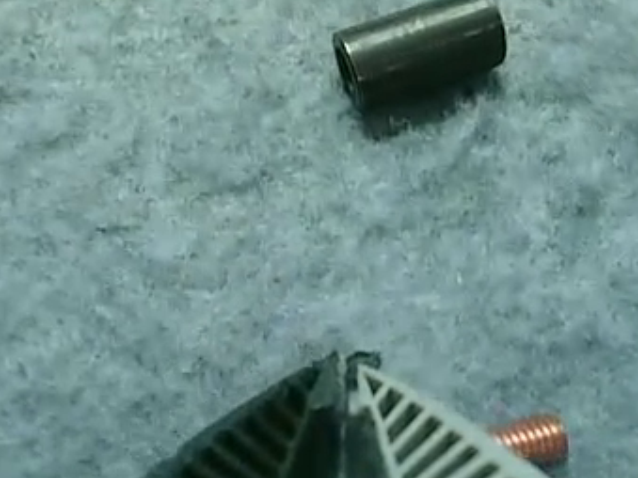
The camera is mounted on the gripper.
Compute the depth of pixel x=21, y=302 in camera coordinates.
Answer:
17.5 cm.
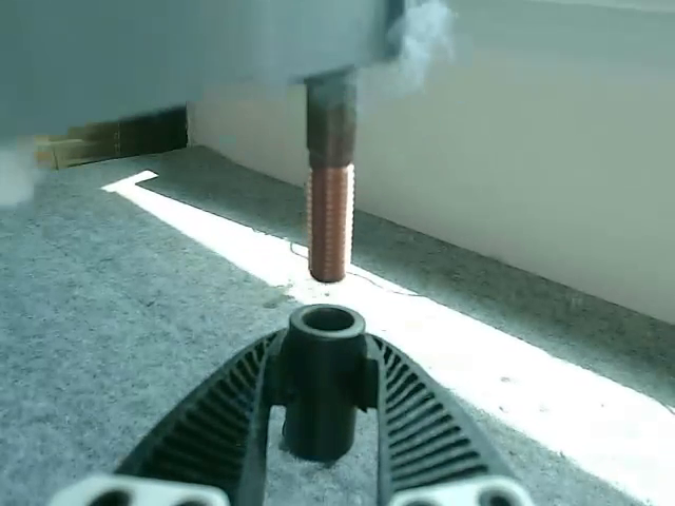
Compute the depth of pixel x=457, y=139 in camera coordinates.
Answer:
49.5 cm.
